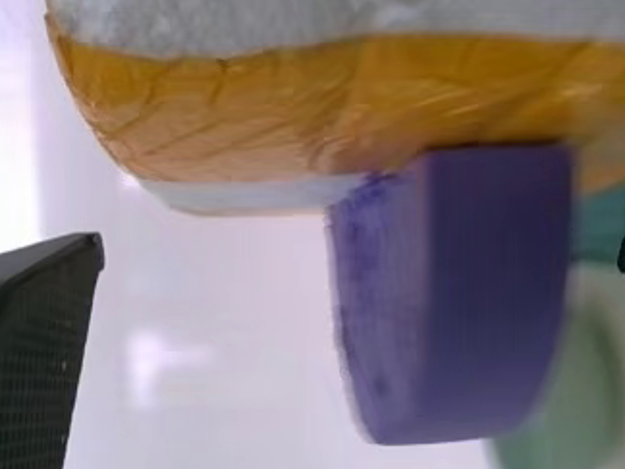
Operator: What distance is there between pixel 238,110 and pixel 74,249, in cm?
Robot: around 3.0 cm
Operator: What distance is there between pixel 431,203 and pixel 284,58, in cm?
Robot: around 2.7 cm
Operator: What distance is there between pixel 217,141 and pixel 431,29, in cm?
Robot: around 2.9 cm
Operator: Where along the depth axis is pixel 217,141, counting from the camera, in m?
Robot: around 0.083 m
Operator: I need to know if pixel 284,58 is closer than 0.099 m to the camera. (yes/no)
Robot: yes
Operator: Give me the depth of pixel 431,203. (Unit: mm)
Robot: around 84 mm
